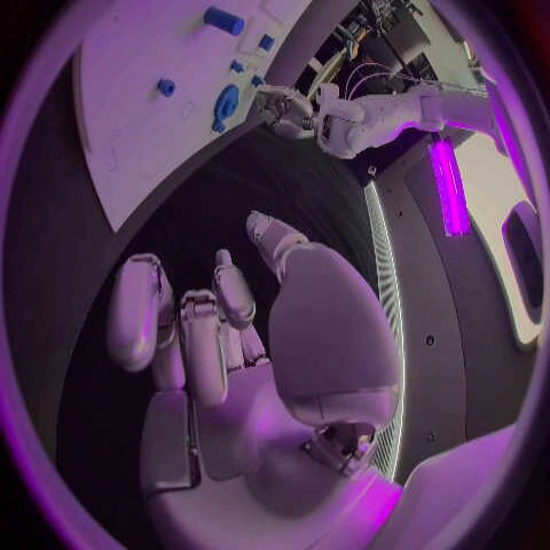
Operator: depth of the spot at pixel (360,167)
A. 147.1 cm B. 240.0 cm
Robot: B. 240.0 cm
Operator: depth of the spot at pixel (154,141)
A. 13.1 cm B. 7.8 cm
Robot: A. 13.1 cm
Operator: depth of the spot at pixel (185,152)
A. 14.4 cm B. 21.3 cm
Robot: B. 21.3 cm
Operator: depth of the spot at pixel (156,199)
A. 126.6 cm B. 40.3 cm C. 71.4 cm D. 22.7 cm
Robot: D. 22.7 cm
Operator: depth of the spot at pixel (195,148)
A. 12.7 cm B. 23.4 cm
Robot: B. 23.4 cm
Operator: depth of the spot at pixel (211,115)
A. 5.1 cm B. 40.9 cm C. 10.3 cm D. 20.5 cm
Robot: D. 20.5 cm
